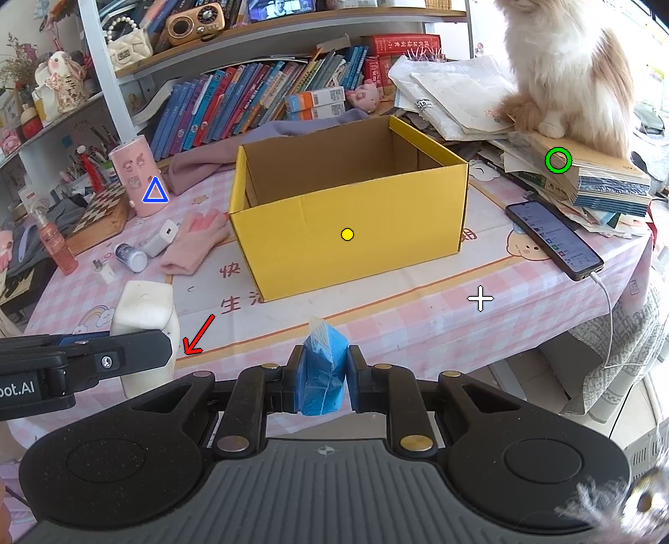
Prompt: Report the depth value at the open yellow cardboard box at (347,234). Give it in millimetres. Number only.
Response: 303

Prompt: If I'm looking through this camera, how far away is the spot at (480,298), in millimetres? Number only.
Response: 302

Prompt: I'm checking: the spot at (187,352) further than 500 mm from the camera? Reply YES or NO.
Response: NO

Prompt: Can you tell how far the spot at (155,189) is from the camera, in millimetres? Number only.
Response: 563

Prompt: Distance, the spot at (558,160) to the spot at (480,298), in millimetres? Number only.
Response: 253

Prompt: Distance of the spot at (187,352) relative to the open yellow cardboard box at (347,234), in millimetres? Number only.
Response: 209

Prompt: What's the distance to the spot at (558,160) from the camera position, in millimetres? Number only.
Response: 327

